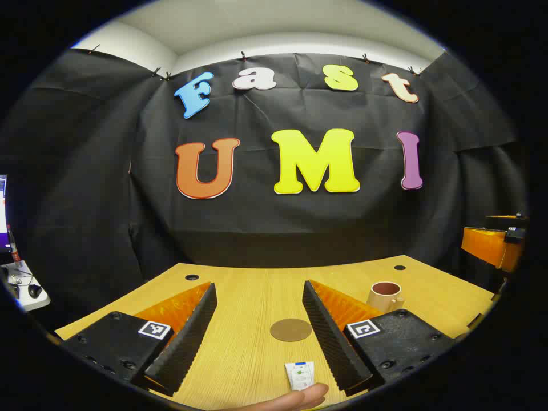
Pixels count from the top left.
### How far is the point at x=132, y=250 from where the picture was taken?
551 millimeters

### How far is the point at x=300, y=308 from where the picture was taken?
411 millimeters

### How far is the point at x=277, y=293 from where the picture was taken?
504 millimeters

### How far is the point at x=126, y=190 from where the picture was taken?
554 millimeters

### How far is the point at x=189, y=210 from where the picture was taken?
665 millimeters

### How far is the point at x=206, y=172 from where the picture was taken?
680 millimeters

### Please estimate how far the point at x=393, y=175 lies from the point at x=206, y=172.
801 millimeters

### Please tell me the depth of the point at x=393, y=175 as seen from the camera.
680 millimeters

